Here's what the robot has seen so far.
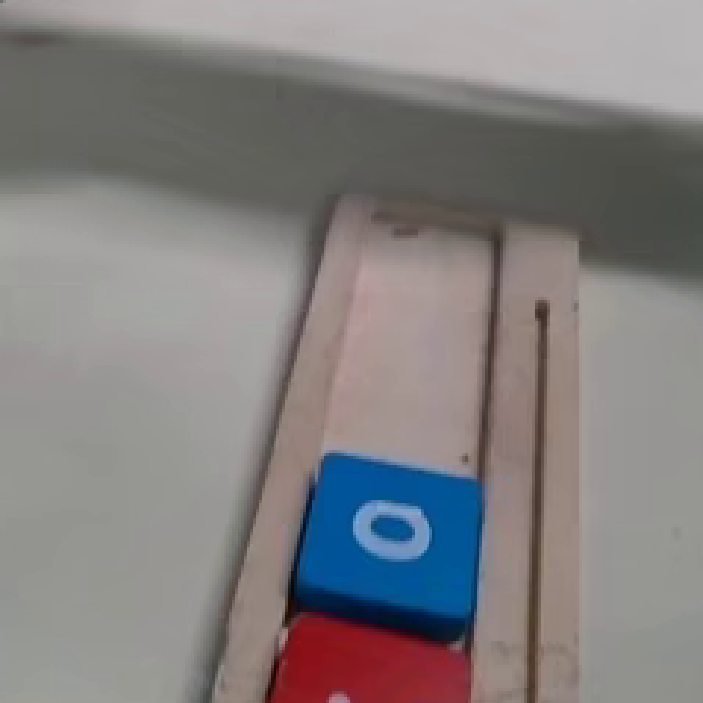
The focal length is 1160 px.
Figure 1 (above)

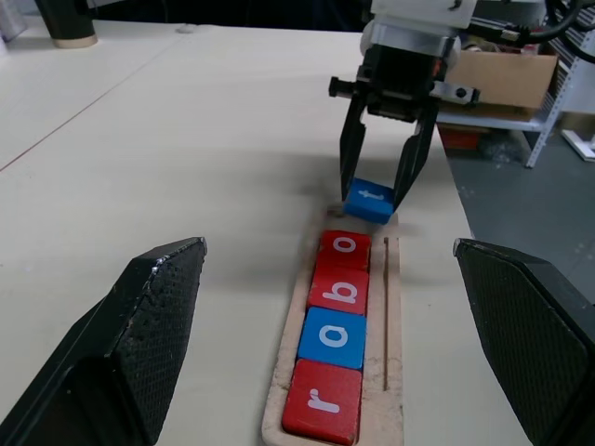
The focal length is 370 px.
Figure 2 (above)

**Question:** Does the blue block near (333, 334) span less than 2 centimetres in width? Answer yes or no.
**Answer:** no

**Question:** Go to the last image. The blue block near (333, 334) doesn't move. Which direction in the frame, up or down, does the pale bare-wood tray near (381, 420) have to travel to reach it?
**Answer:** up

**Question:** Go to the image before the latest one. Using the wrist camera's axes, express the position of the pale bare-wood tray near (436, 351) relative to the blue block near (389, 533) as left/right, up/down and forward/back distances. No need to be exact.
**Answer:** right 1 centimetre, up 3 centimetres, forward 5 centimetres

